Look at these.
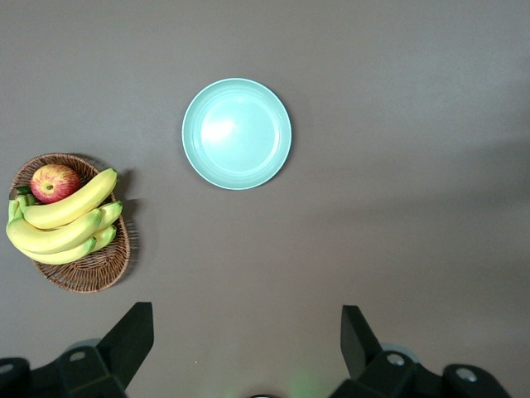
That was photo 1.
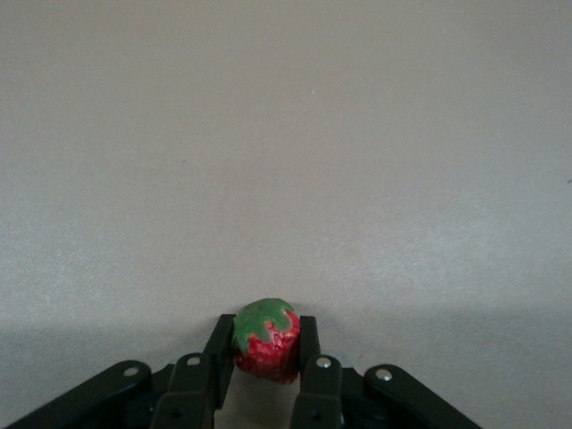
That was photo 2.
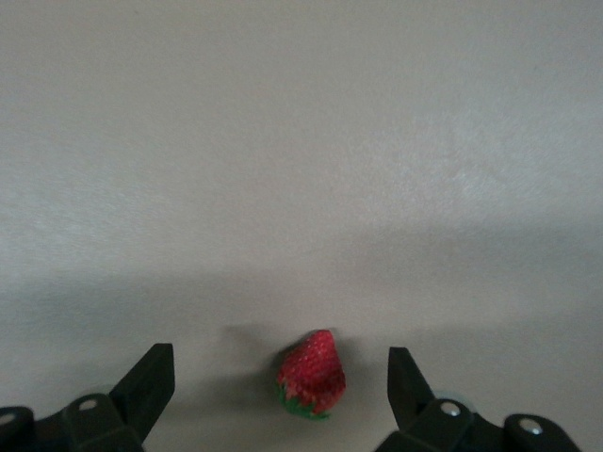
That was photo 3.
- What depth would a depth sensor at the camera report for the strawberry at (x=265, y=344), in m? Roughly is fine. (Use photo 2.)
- 0.13 m
